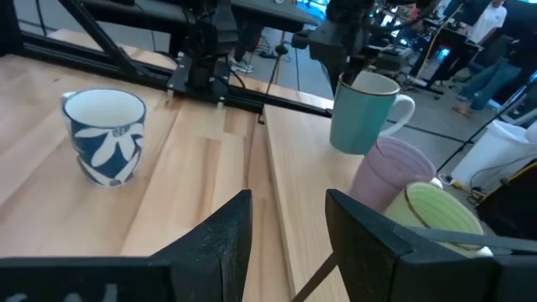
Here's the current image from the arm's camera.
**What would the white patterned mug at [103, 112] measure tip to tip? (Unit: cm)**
approx. 12.5 centimeters

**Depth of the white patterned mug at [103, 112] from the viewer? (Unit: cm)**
approx. 34.6 centimeters

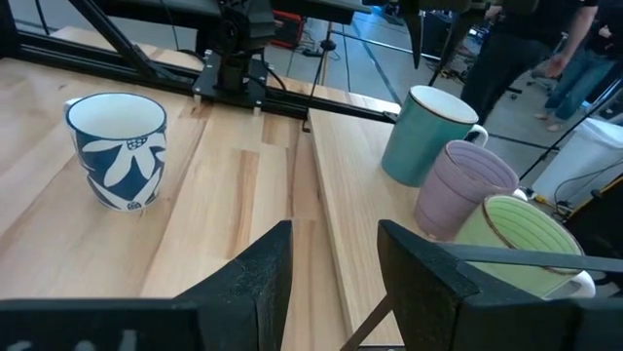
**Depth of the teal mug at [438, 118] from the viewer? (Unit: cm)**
approx. 38.3 centimeters

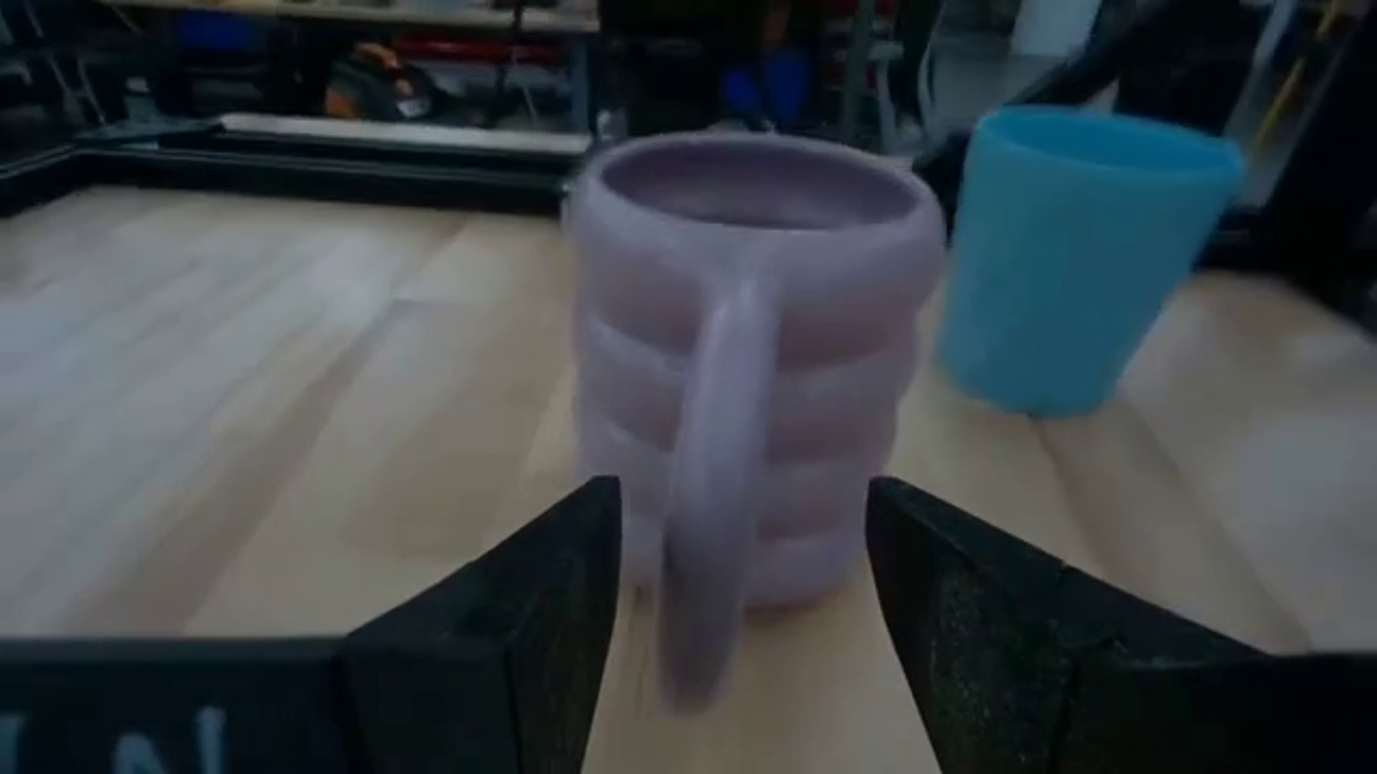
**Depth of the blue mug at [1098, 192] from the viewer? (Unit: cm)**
approx. 21.9 centimeters

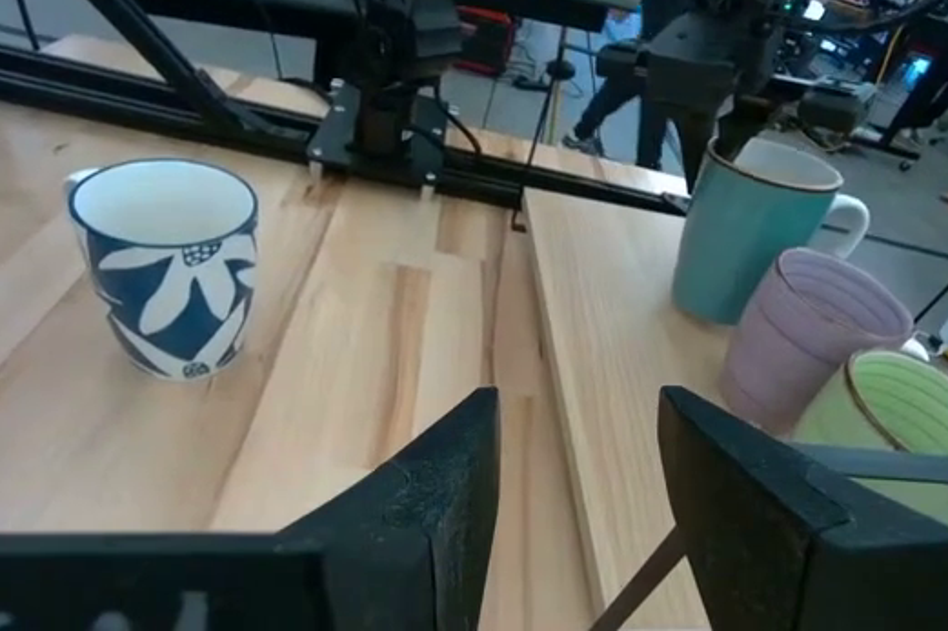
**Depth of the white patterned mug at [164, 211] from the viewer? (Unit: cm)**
approx. 33.6 centimeters

